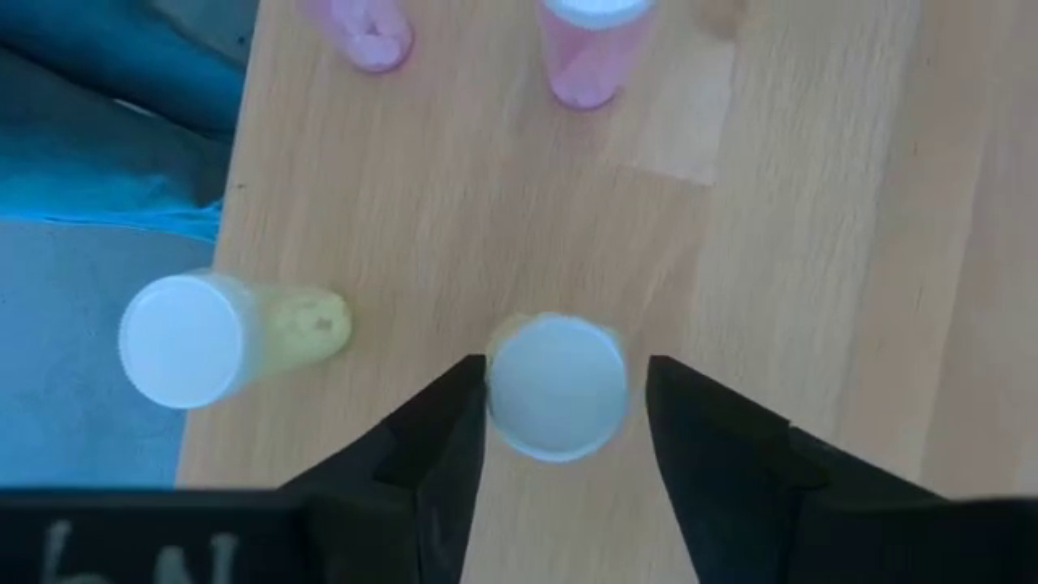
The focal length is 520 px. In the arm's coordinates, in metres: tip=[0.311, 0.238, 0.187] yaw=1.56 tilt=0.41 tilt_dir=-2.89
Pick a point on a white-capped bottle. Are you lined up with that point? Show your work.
White-capped bottle: at (557, 386)
Going straight down, the gripper lands at: (567, 374)
Offset right in the image ≈ -0.002 m
Offset up in the image ≈ 0.001 m
Image right, in the arm's axes = (cos(yaw), sin(yaw)) = (cos(1.56), sin(1.56)) = (0.011, 1.000)
Image up, in the arm's axes = (-sin(yaw), cos(yaw)) = (-1.000, 0.011)
Move = offset right × image right + offset up × image up = -0.002 × (0.011, 1.000) + 0.001 × (-1.000, 0.011) = (-0.001, -0.002) m
New position = tip + move = (0.311, 0.238) + (-0.001, -0.002) = (0.310, 0.236) m
Distance to move = √((-0.001)² + (-0.002)²) = 0.002 m
Lined up (within 0.02 m)? 0.002 < 0.02, so yes
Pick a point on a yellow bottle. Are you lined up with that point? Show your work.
Yellow bottle: at (205, 338)
Going straight down, the gripper lands at: (567, 374)
Offset right in the image ≈ -0.068 m
Offset up in the image ≈ 0.008 m
Image right, in the arm's axes = (cos(yaw), sin(yaw)) = (cos(1.56), sin(1.56)) = (0.011, 1.000)
Image up, in the arm's axes = (-sin(yaw), cos(yaw)) = (-1.000, 0.011)
Move = offset right × image right + offset up × image up = -0.068 × (0.011, 1.000) + 0.008 × (-1.000, 0.011) = (-0.009, -0.068) m
New position = tip + move = (0.311, 0.238) + (-0.009, -0.068) = (0.302, 0.170) m
Distance to move = √((-0.009)² + (-0.068)²) = 0.069 m
Lined up (within 0.02 m)? 0.069 ≥ 0.02, so no
